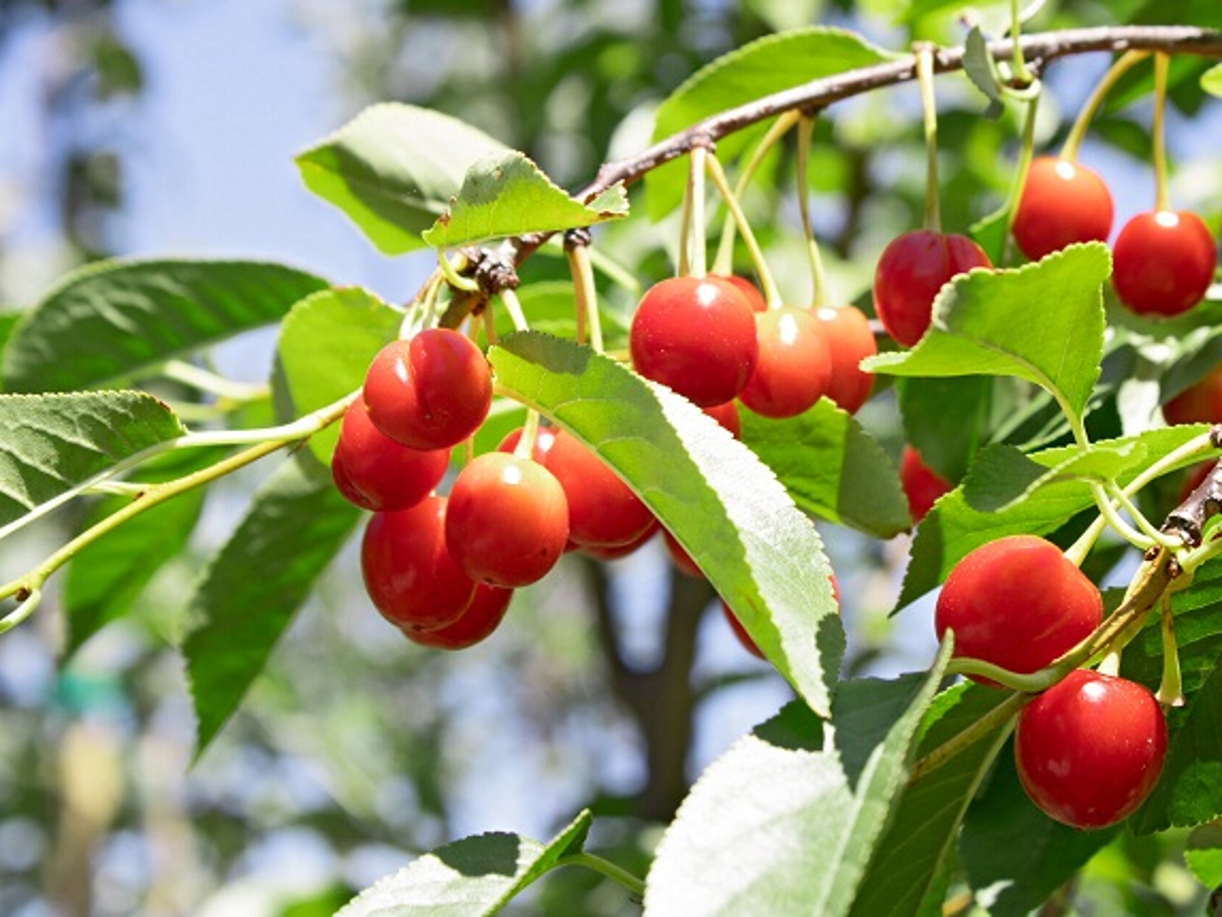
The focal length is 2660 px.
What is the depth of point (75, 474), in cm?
30.4
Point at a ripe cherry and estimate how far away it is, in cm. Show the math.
Location: (1018, 604)
Opposite edges: (935, 606), (1101, 602)
Size in pixels = √((1101 - 935)² + (606 - 602)²) = 166 px
Actual size ≈ 1.8 cm
Distance = focal length · actual size / size in pixels = 2660 · 1.8 / 166 = 28.8 cm
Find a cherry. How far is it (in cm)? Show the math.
Location: (1090, 749)
Opposite edges: (1048, 813), (1135, 683)
Size in pixels = √((1135 - 1048)² + (813 - 683)²) = 156 px
Actual size ≈ 1.6 cm
Distance = focal length · actual size / size in pixels = 2660 · 1.6 / 156 = 27.3 cm
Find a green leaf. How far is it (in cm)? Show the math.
Location: (696, 495)
Opposite edges: (534, 333), (841, 657)
Size in pixels = √((841 - 534)² + (657 - 333)²) = 446 px
Actual size ≈ 4.7 cm
Distance = focal length · actual size / size in pixels = 2660 · 4.7 / 446 = 28.0 cm
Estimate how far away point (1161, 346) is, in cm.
37.2
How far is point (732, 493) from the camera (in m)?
0.280
